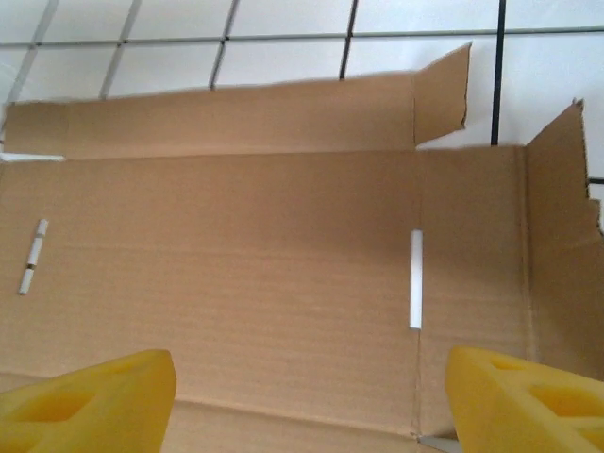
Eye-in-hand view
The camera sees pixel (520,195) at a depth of 0.21 m.
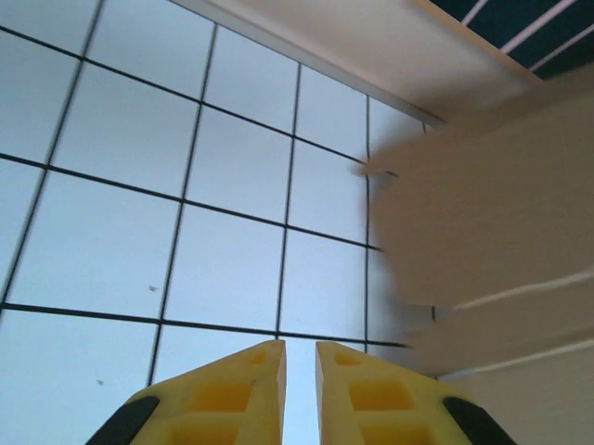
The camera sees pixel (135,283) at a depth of 0.28 m.
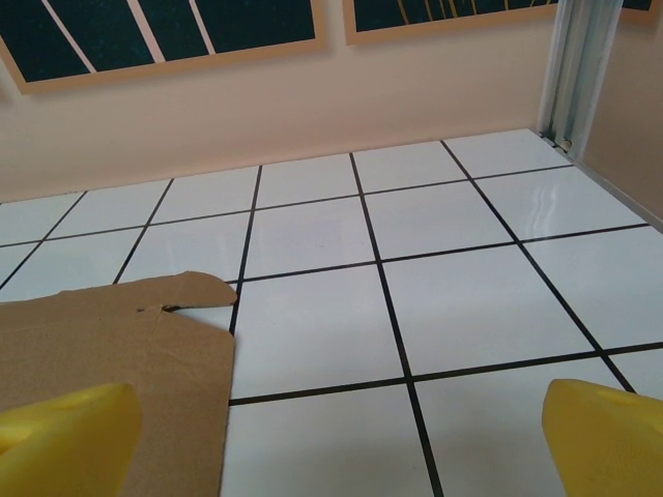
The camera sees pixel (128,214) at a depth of 0.40 m.
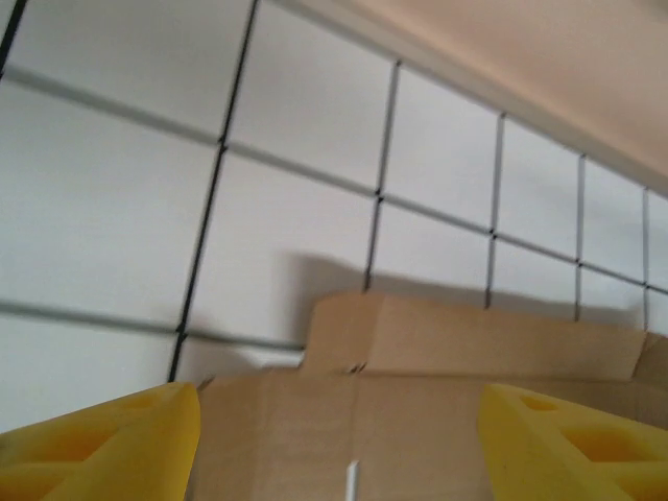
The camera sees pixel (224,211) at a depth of 0.22 m.
